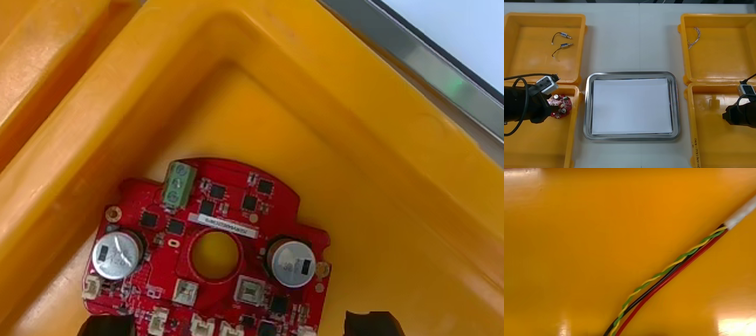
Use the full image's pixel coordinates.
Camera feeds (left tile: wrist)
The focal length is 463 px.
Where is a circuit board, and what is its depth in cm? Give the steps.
Location: (210, 292)
Endpoints: (90, 256), (322, 308)
Size in the image = √((322 - 90)² + (308 - 256)²) = 238 px
Real size ≈ 8.9 cm
Depth = focal length × real size / size in the image = 463 × 8.9 / 238 = 17.3 cm
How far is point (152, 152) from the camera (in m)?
0.184
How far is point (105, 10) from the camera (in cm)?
12.1
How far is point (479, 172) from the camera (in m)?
0.125
